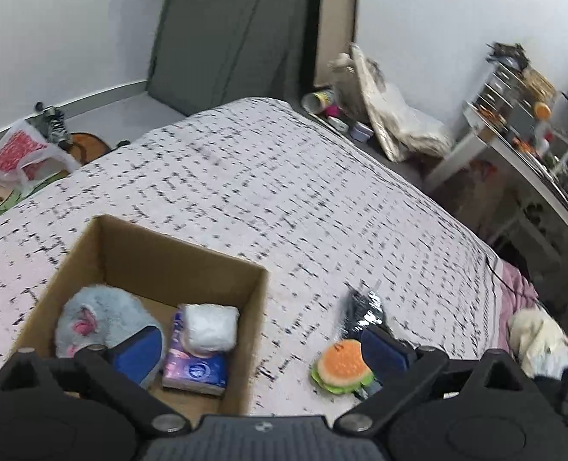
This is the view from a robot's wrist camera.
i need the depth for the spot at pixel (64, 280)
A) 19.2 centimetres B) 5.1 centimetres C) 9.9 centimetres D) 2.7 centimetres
A) 19.2 centimetres

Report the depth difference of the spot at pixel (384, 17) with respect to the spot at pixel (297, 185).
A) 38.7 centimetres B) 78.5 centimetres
A) 38.7 centimetres

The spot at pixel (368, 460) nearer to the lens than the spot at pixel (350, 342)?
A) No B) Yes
B) Yes

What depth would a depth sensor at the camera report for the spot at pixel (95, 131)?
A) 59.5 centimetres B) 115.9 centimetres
B) 115.9 centimetres

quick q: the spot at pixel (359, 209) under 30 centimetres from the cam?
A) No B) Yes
A) No

